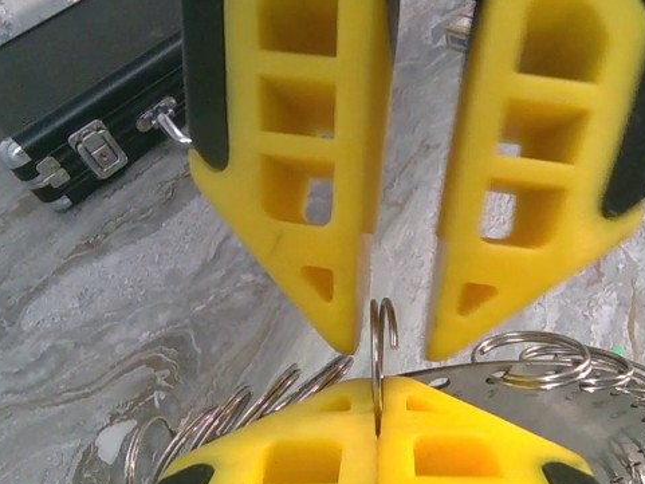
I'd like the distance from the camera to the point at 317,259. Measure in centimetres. 7.7 centimetres from the camera.
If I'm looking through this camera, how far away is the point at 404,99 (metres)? Around 0.371 metres.
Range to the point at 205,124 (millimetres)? Roughly 73 millimetres from the viewpoint.
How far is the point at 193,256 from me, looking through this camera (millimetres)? It's about 337 millimetres away.
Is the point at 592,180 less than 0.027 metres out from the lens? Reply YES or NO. NO
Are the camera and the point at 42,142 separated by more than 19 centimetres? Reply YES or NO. YES
